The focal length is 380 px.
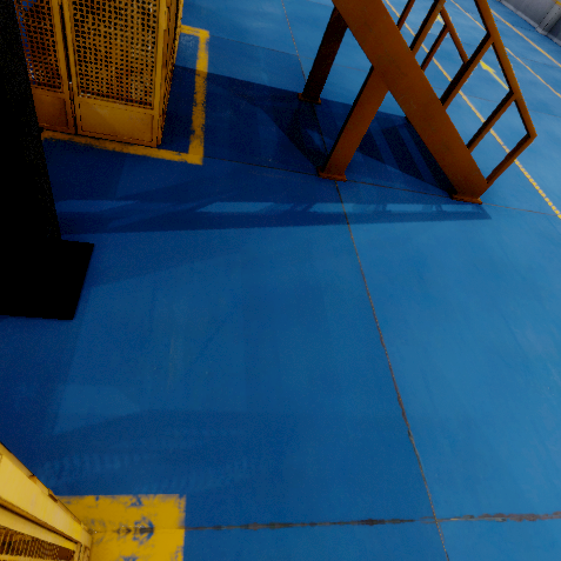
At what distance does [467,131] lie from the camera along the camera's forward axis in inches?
303

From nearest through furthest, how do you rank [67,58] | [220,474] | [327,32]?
[220,474] < [67,58] < [327,32]

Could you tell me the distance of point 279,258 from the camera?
419 centimetres

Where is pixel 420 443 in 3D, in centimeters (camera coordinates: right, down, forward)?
(117, 137, 346)

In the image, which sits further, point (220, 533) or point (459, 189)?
point (459, 189)

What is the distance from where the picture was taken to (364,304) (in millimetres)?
4185

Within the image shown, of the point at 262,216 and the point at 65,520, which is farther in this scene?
the point at 262,216

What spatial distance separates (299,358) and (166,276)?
1480 mm

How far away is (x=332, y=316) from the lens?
395 centimetres

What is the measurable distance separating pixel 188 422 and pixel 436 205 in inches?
185

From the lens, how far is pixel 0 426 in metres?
2.52

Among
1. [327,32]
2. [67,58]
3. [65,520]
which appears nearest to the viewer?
[65,520]

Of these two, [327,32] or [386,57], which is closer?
[386,57]

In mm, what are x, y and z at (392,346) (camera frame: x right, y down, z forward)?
(1102, 642, 3973)

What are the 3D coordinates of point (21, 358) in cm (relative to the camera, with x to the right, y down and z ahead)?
(-200, 59, 279)

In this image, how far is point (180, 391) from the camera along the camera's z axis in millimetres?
3048

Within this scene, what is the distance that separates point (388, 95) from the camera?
7683mm

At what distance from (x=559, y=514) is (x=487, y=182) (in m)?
4.20

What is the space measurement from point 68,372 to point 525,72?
14207mm

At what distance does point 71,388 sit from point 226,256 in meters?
1.88

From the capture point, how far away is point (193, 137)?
5.00 metres

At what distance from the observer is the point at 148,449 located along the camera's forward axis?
9.01 ft

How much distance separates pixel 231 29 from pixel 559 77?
1085 cm
